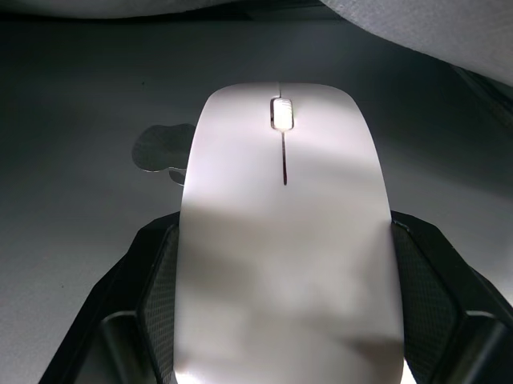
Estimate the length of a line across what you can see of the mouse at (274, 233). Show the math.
Real span ≈ 5.1 cm
Edges: (179, 233), (390, 233)
Apparent span = 390 − 179 = 211 px
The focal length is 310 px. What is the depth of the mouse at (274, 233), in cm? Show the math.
Distance from the camera = focal length × real span / apparent span = 310 × 5.1 / 211 = 7.5 cm
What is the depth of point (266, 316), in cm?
6.9
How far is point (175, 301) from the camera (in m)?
0.071
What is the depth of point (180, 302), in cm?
7.1
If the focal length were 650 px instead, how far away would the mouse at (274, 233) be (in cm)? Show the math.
Distance from the camera = focal length × real span / apparent span = 650 × 5.1 / 211 = 15.7 cm
